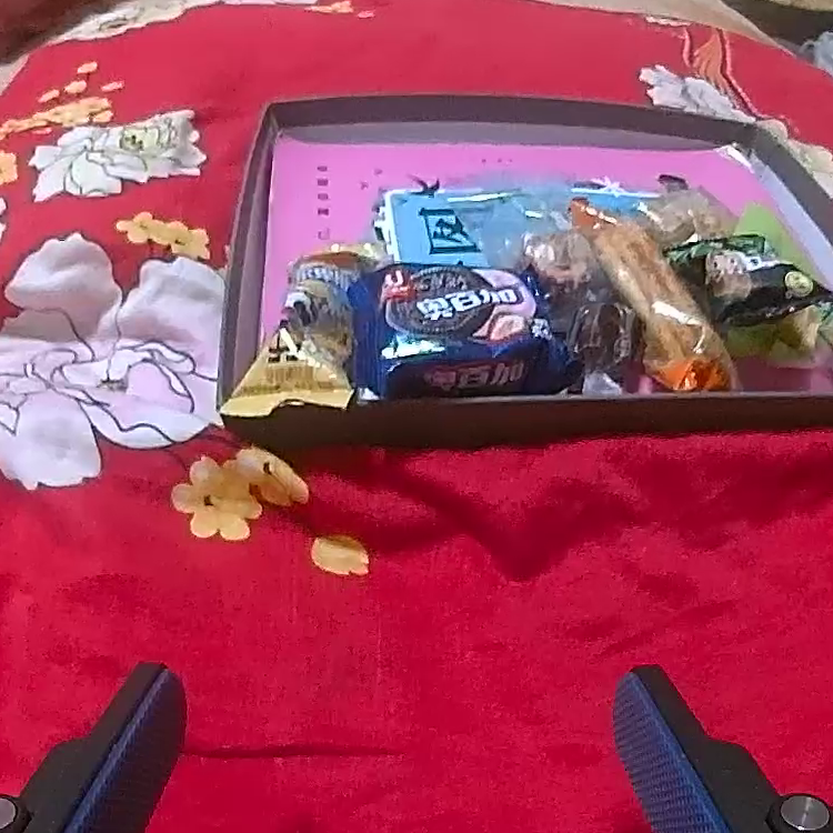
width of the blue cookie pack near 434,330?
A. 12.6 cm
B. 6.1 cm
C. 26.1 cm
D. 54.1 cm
B.

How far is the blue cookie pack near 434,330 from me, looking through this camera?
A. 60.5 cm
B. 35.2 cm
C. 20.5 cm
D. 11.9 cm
C.

